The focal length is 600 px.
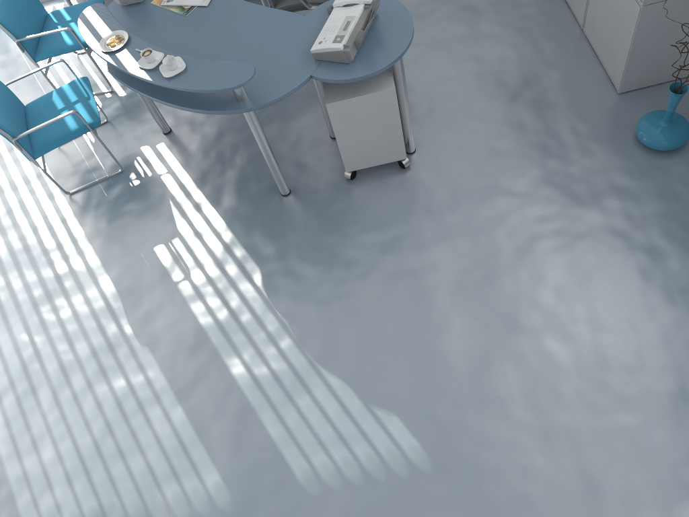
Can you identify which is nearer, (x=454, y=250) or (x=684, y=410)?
(x=684, y=410)

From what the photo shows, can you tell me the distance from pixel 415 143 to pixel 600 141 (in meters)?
1.01

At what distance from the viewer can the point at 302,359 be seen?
293 centimetres

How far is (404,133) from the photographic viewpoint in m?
3.31

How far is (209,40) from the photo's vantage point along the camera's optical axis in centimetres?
312

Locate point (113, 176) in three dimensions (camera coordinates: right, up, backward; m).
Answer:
(-1.48, 0.53, -3.83)

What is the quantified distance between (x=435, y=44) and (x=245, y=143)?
4.57 feet

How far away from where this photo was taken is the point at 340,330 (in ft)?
9.73

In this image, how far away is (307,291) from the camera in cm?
312

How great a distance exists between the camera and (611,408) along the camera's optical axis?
2.54 meters

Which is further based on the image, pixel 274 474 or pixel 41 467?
pixel 41 467

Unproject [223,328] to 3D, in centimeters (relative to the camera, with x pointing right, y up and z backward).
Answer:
(-63, -36, -310)

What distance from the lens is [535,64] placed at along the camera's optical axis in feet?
11.9

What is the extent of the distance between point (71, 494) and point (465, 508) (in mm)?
1816

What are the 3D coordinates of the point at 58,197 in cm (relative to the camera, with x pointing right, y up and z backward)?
(-184, 39, -383)

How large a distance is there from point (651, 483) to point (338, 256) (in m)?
1.75

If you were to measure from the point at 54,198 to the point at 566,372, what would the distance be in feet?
10.5

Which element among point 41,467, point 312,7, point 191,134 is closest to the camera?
point 41,467

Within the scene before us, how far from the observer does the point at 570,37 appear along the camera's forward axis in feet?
12.1

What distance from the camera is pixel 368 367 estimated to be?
284 centimetres

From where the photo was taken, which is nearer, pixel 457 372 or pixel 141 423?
pixel 457 372

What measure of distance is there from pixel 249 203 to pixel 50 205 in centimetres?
136

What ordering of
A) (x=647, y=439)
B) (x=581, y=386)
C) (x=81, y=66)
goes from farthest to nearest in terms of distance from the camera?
(x=81, y=66), (x=581, y=386), (x=647, y=439)
